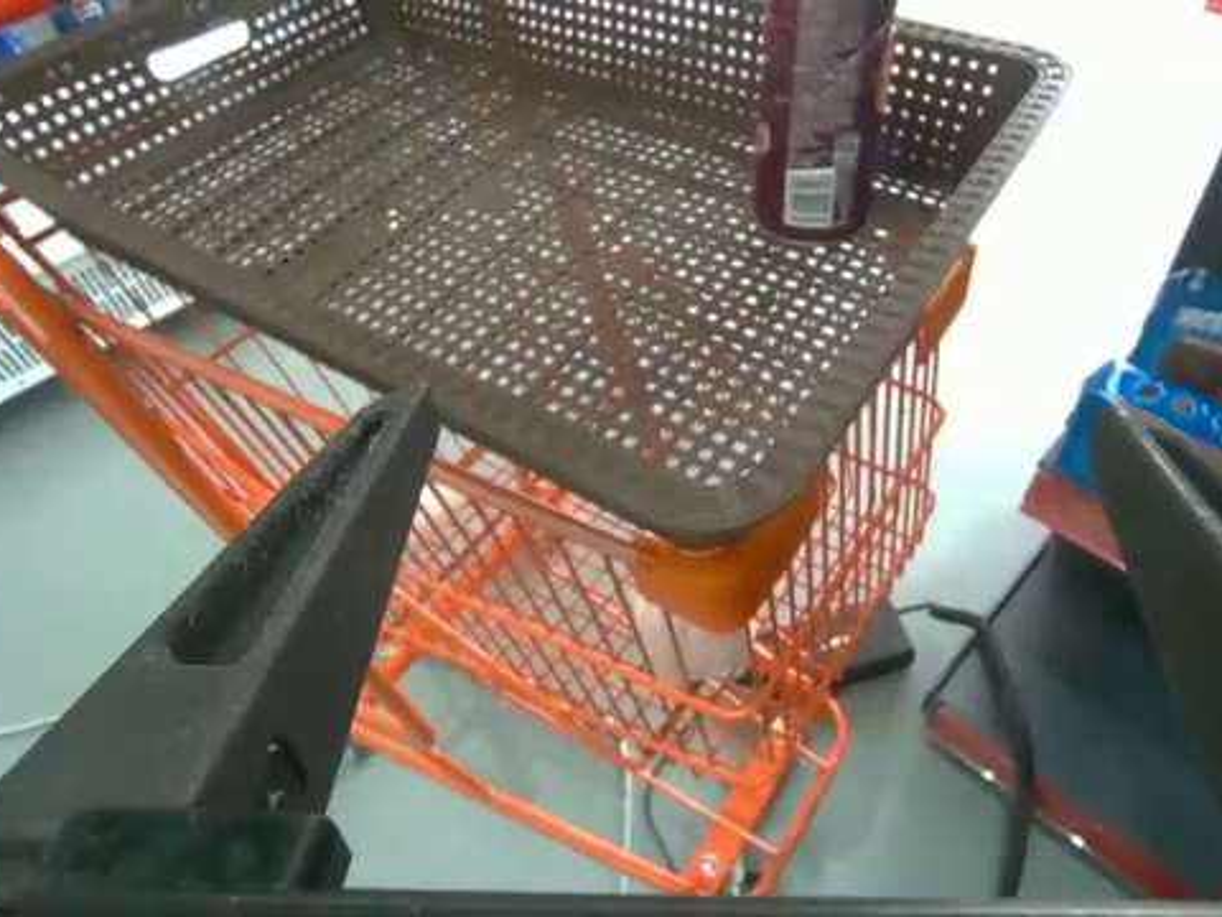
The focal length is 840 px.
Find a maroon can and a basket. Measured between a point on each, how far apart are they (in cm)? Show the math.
Maroon can: at (810, 113), depth ≈ 39.5 cm
Basket: at (390, 230), depth ≈ 48.8 cm
Offset in the image plane ≈ 23.6 cm
Depth offset = 48.8 − 39.5 = 9.3 cm
Distance = √(offset in the image plane² + depth offset²) = √(23.6² + 9.3²) = 25.4 cm
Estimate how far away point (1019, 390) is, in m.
1.401
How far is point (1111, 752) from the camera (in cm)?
103.0
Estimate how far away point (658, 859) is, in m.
0.981
